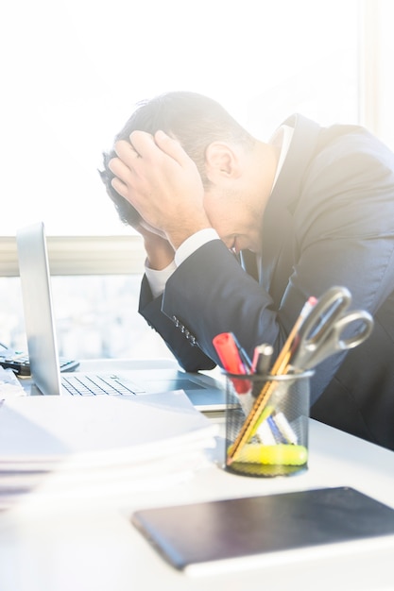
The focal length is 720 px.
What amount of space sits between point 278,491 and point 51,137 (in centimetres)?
161

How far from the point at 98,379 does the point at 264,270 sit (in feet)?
1.32

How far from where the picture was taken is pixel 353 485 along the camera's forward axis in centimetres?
66

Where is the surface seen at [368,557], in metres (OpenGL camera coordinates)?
(0.12, -0.18, -0.49)

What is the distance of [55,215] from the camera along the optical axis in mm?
2049

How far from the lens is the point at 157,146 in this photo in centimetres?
126

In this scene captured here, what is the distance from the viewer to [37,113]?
203 cm

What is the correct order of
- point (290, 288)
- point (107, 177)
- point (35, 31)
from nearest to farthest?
point (290, 288) → point (107, 177) → point (35, 31)

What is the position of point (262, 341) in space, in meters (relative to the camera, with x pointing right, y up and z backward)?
(0.10, -0.07, -1.07)

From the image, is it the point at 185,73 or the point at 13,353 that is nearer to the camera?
the point at 13,353

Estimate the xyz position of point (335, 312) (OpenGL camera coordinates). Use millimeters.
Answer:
(120, -14, -620)

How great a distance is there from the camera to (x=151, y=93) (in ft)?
6.86

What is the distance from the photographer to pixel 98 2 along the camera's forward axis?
207 cm

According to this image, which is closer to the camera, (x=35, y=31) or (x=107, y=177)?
(x=107, y=177)

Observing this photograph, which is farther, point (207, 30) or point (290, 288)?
point (207, 30)

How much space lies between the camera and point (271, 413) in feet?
2.21

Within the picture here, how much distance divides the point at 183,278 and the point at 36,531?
581 millimetres

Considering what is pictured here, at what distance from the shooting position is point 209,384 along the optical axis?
1.33 metres

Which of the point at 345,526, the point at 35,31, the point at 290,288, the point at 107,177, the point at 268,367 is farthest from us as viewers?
the point at 35,31

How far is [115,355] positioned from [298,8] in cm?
122

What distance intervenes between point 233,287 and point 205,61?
4.09 ft

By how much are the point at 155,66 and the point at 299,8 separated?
1.70ft

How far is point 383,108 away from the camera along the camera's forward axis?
2.31 metres
